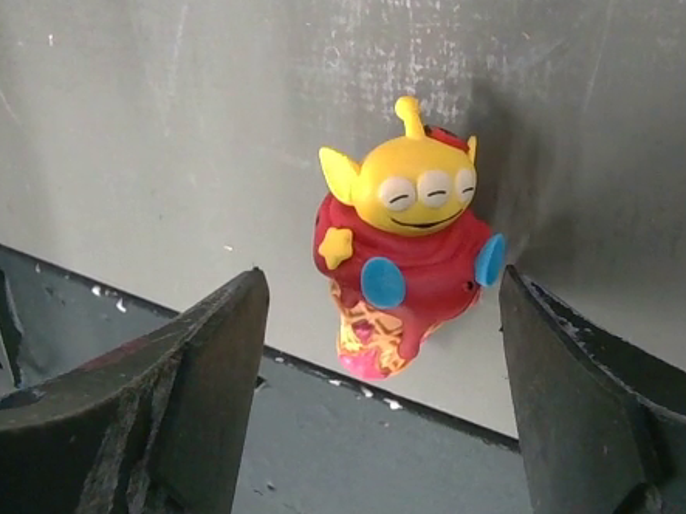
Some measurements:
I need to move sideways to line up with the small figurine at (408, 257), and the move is five millimetres to the right.
